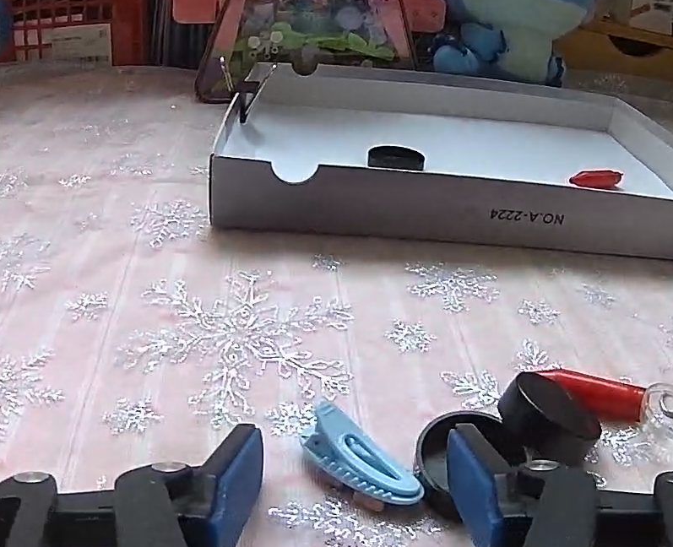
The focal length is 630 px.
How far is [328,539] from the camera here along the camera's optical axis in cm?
15.4

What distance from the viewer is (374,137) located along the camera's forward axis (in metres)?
0.428

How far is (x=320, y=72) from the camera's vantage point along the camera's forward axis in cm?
48.0

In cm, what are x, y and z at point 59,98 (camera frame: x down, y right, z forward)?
(-14.2, -22.5, 46.3)

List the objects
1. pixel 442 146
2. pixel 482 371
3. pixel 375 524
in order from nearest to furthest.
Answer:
pixel 375 524, pixel 482 371, pixel 442 146

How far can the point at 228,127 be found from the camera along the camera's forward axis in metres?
0.334

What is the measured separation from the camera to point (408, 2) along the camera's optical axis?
506mm

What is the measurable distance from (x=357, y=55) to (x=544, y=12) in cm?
16.4

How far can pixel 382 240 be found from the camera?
29.6 centimetres

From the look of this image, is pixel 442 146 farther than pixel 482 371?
Yes

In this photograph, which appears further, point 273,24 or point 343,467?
point 273,24

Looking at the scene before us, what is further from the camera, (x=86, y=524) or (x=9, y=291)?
(x=9, y=291)

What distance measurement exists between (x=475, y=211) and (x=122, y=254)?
16.2cm

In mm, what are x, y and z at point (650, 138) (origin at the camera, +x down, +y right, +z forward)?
(-106, 241, 435)

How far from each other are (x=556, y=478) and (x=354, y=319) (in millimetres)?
150

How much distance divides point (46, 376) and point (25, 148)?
23.4 centimetres

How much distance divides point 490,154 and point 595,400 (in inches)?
9.95

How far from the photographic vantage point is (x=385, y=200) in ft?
0.936

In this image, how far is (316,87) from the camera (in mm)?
481

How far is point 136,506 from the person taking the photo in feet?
0.284

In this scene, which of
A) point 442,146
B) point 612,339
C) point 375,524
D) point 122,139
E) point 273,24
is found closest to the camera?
point 375,524

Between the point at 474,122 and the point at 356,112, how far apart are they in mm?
93

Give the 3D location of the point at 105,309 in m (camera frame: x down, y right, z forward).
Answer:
(0.013, -0.089, 0.232)
